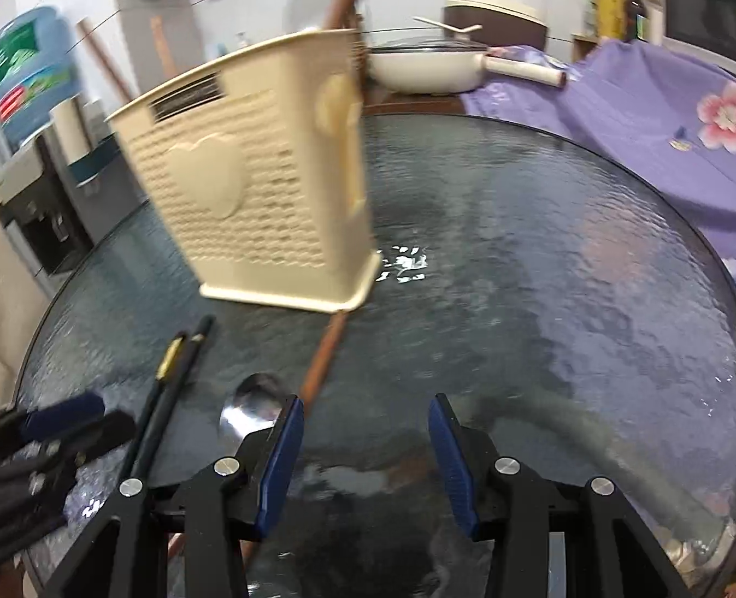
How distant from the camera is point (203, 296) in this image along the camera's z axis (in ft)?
0.808

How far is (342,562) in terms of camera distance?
0.352 feet

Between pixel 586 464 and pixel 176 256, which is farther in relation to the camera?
pixel 176 256

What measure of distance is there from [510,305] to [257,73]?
0.184 metres

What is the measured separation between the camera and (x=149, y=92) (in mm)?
121

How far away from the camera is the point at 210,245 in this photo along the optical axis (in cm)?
20.0

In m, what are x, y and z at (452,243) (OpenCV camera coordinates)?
(0.064, -0.042, 0.247)

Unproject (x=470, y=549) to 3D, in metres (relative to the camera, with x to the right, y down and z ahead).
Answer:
(0.042, 0.101, 0.104)

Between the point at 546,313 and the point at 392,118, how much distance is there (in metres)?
0.487

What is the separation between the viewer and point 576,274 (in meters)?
0.205

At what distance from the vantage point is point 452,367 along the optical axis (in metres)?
0.170

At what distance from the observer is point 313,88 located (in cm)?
11.9

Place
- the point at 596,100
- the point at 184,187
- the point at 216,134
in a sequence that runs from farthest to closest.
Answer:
1. the point at 596,100
2. the point at 184,187
3. the point at 216,134

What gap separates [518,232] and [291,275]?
6.97 inches

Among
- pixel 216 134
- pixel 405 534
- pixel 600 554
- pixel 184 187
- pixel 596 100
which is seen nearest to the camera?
pixel 600 554

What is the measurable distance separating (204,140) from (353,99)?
0.259 ft

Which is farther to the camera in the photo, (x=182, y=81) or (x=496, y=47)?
(x=496, y=47)

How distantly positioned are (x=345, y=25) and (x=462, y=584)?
1166 mm

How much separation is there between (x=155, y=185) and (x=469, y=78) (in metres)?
0.683

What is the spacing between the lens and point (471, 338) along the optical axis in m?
0.182

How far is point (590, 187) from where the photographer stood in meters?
0.295

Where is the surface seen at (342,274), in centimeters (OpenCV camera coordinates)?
(-1.5, -1.4, 19.2)

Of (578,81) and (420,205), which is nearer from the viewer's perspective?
(420,205)
